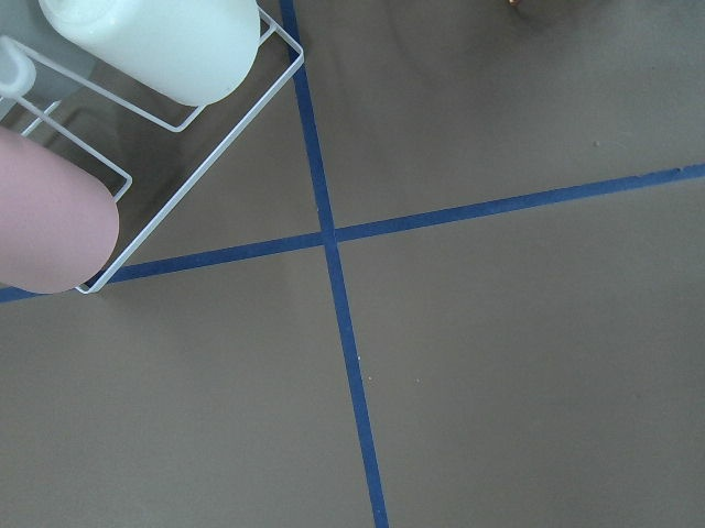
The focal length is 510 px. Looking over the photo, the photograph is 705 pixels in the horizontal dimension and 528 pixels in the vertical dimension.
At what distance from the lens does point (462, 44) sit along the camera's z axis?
1.209 feet

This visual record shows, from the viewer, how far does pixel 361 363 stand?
0.372 metres

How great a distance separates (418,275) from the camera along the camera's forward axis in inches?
14.63

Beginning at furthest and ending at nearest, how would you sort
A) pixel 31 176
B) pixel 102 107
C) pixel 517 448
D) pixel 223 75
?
pixel 517 448, pixel 102 107, pixel 223 75, pixel 31 176

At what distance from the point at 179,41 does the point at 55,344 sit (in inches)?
9.48

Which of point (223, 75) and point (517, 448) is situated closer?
point (223, 75)

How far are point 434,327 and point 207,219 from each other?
18.0 centimetres

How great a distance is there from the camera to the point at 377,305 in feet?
1.217

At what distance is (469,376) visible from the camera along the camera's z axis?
14.79 inches

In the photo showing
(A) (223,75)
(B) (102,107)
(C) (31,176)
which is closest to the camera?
(C) (31,176)

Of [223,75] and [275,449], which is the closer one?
[223,75]

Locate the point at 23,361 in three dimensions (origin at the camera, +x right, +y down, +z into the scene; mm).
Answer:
(-232, 66, 359)

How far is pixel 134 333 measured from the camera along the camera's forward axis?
14.28 inches

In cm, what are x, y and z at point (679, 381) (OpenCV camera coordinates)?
(24.5, 8.6, 38.4)

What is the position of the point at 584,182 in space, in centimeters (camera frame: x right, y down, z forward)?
(17.0, -6.3, 37.6)

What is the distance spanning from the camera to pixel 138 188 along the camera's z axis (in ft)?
1.180

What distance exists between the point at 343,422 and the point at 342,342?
5.9cm

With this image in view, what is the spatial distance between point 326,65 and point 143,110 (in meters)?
0.132

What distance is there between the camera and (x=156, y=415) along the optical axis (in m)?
0.365

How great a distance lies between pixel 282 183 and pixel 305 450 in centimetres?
19.4

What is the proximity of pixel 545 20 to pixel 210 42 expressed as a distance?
0.830ft

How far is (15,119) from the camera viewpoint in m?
0.354

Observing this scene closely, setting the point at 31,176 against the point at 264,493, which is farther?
the point at 264,493
